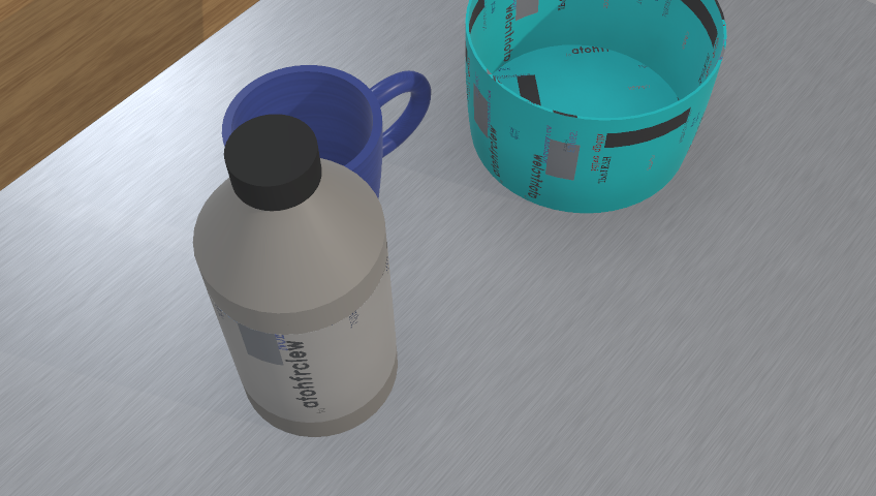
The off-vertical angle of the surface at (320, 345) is 0°.
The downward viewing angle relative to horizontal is 56°.
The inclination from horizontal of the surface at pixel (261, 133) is 0°.
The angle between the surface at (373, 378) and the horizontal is 90°.
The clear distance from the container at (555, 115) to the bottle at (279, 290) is 9.2cm.
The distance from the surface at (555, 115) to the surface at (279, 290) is 15.7cm.
